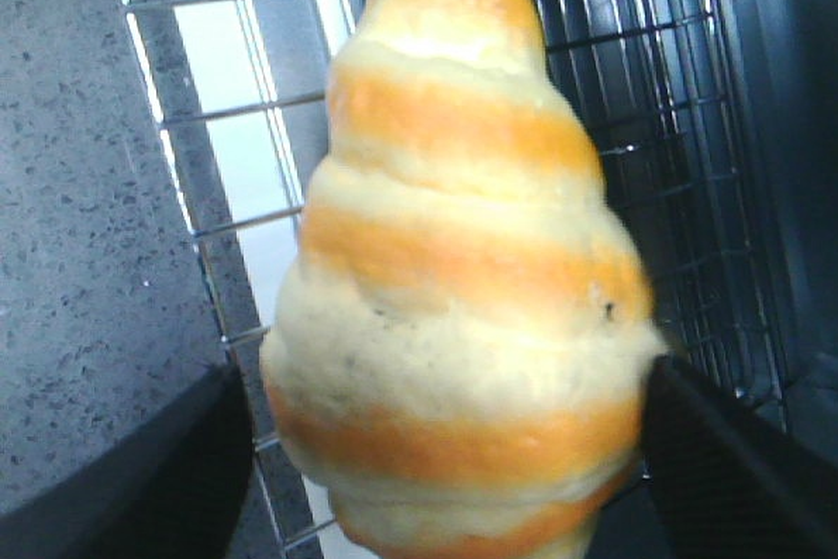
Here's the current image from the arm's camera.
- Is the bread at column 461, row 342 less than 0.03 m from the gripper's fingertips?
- yes
